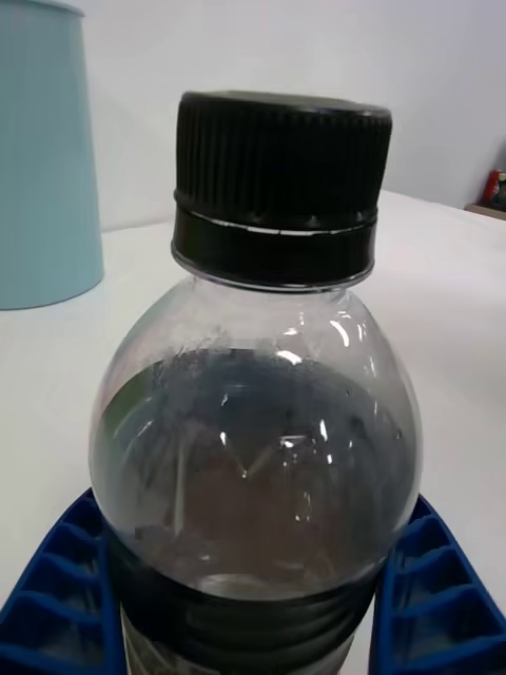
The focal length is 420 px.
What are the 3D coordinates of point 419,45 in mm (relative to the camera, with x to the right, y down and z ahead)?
(322, -565, 789)

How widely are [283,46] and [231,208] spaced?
653 millimetres

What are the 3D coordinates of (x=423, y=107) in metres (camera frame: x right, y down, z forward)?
(0.372, -0.504, 0.890)

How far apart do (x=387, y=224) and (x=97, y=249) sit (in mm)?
466

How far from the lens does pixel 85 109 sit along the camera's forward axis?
0.347m

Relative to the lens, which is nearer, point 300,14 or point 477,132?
point 300,14

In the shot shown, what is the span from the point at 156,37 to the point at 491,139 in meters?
1.102

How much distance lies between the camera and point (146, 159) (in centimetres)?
53.5

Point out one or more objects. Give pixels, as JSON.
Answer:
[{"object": "black ribbed cap", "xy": [280, 175]}, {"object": "bottle", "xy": [253, 443]}]

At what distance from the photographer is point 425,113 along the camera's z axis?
35.68 inches

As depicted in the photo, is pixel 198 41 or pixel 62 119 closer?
pixel 62 119

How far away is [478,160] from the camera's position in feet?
3.910

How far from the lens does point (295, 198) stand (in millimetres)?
77

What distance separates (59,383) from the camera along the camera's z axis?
281 millimetres

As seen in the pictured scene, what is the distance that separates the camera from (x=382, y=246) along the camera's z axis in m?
0.573

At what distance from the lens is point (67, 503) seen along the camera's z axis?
20.2 cm

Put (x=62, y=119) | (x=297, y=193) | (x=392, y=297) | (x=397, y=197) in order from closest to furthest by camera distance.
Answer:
(x=297, y=193)
(x=62, y=119)
(x=392, y=297)
(x=397, y=197)

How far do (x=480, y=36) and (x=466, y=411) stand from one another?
101.5 cm
